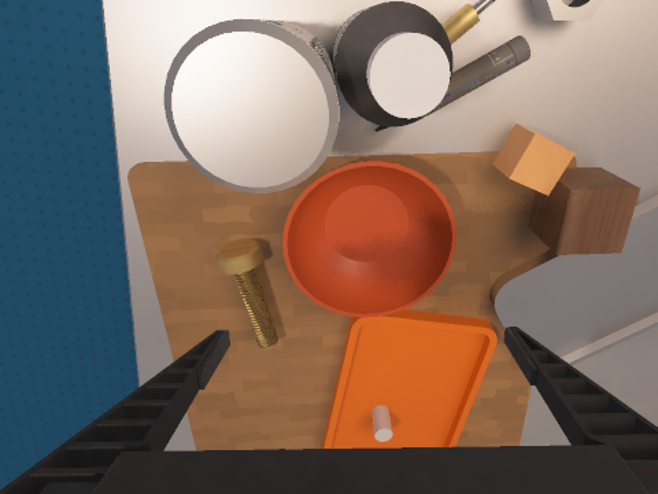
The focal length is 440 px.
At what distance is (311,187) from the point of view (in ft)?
0.880

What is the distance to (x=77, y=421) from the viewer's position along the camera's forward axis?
5.134ft

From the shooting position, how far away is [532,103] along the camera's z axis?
11.03 inches

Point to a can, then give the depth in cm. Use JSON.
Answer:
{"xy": [252, 103], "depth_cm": 16.5}

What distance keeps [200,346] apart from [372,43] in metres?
0.134

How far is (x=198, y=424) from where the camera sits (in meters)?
0.412

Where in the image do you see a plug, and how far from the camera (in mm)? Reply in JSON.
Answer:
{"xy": [472, 14], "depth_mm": 244}

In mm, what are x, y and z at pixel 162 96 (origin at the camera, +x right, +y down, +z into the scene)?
(-103, -95, 281)

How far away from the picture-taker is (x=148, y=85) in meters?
0.278

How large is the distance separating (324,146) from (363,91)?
3.0 cm

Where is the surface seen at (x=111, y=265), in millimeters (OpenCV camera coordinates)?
(-600, 48, 1290)

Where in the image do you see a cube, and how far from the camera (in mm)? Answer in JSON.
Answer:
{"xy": [532, 159], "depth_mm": 265}

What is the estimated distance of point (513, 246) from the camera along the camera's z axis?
12.98 inches

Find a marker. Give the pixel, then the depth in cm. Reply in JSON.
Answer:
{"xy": [484, 70], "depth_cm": 25.6}

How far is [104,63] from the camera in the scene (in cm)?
104.2

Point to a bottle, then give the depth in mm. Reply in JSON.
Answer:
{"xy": [395, 65], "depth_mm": 154}

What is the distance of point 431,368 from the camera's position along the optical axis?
382 millimetres

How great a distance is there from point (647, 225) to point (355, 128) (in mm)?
242

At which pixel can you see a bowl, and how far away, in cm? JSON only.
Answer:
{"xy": [369, 239], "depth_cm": 32.2}

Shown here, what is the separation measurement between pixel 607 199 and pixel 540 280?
9.9cm

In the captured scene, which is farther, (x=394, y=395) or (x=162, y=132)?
(x=394, y=395)
